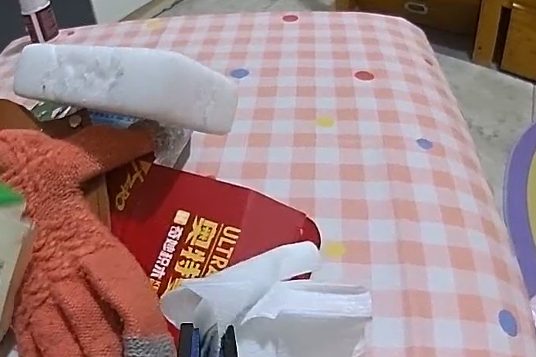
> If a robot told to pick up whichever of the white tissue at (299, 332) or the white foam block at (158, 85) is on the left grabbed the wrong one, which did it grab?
the white tissue
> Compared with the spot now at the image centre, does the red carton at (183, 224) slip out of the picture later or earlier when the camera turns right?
earlier
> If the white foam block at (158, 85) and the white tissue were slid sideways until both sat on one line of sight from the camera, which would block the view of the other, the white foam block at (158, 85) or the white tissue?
the white tissue
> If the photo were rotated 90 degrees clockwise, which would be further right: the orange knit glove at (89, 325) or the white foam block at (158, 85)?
the white foam block
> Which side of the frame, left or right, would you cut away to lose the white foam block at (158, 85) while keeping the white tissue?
left
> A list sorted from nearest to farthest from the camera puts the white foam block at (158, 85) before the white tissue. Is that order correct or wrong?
wrong
